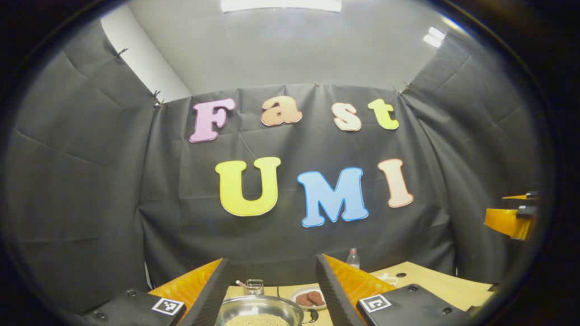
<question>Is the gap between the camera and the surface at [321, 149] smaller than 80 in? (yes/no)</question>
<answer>yes</answer>
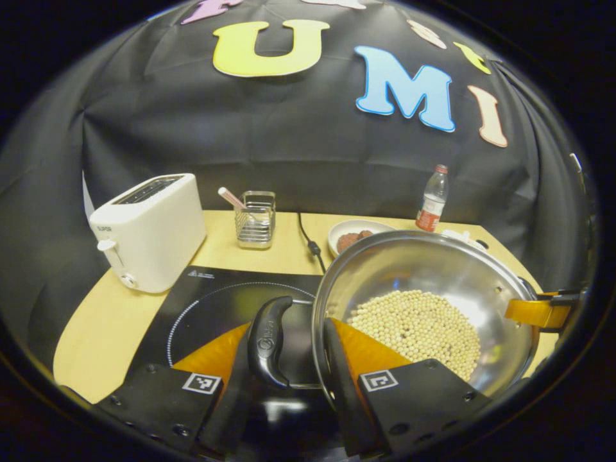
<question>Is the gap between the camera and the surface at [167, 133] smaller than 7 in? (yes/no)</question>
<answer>no</answer>
